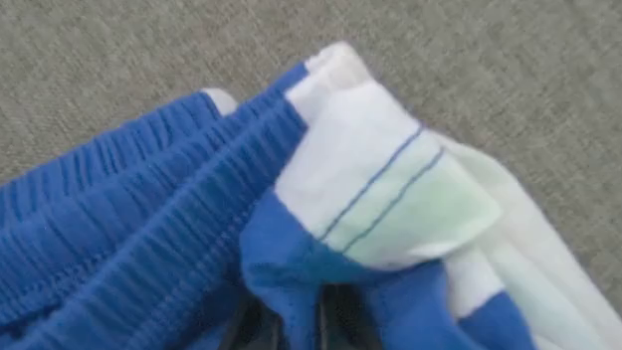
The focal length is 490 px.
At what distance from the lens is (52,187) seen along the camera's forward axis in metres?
0.096

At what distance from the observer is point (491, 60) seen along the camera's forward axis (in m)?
0.115

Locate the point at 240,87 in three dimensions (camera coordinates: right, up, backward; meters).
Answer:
(-0.017, 0.020, -0.115)

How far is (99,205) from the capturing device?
0.294 ft

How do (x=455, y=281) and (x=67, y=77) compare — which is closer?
(x=455, y=281)

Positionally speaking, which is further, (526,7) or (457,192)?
(526,7)

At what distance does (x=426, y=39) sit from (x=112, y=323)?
0.090m

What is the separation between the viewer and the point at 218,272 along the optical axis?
91mm

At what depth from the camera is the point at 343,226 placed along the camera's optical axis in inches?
3.14

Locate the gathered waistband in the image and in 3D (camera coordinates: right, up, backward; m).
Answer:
[65, 232], at (-0.046, -0.011, -0.089)

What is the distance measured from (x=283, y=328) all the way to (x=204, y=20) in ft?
0.246

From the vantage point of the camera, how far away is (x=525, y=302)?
0.089 m

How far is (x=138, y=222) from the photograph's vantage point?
0.297ft

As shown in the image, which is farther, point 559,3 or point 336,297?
point 559,3

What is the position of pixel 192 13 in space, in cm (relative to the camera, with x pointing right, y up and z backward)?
(-2.8, 3.8, -11.9)

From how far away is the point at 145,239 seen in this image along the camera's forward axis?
0.276ft

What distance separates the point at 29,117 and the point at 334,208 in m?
0.084
